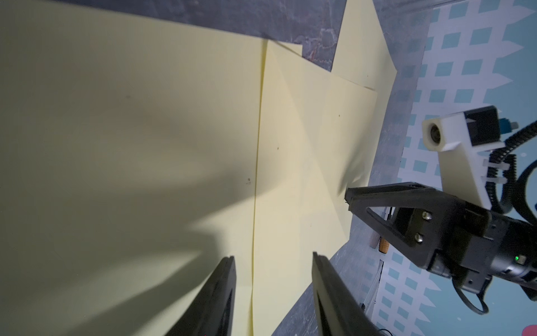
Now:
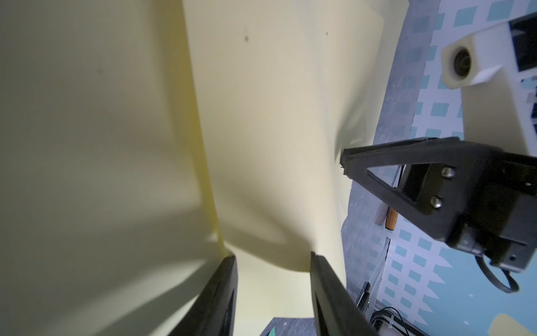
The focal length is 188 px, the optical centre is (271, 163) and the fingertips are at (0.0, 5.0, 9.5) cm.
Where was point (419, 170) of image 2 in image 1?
[406, 212]
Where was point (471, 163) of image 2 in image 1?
[443, 210]
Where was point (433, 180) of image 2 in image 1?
[416, 221]
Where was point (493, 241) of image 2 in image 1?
[457, 269]
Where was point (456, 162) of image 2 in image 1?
[432, 208]
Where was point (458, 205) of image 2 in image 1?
[434, 241]
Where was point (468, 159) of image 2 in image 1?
[441, 207]
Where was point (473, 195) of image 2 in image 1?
[444, 234]
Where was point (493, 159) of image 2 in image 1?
[458, 208]
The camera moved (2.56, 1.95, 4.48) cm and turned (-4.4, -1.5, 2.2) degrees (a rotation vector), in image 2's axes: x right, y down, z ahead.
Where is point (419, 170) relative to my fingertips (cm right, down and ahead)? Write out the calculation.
In image 1: (406, 212)
Lens distortion: small, but non-square pixels can throw off triangulation
Depth ≈ 14.5 cm
Right of the camera = (x - centre x) × depth / focal length = (419 - 271) × 14.5 / 188 = 11.4 cm
Down from the camera = (y - centre y) × depth / focal length = (170 - 163) × 14.5 / 188 = 0.5 cm
Offset = (right, down, depth) - fingertips = (11.4, 0.5, 14.5) - (0.0, 5.0, 9.5) = (11.4, -4.5, 5.0) cm
Is that point where the fingertips would close? no
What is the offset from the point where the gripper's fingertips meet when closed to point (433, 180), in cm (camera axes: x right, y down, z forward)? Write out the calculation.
In image 1: (416, 221)
Lens distortion: small, but non-square pixels can throw off triangulation
Depth ≈ 13.3 cm
Right of the camera = (x - centre x) × depth / focal length = (433 - 271) × 13.3 / 188 = 11.5 cm
Down from the camera = (y - centre y) × depth / focal length = (180 - 163) × 13.3 / 188 = 1.2 cm
Offset = (right, down, depth) - fingertips = (11.5, 1.2, 13.3) - (0.0, 5.0, 9.5) = (11.5, -3.8, 3.8) cm
Is that point where the fingertips would close? no
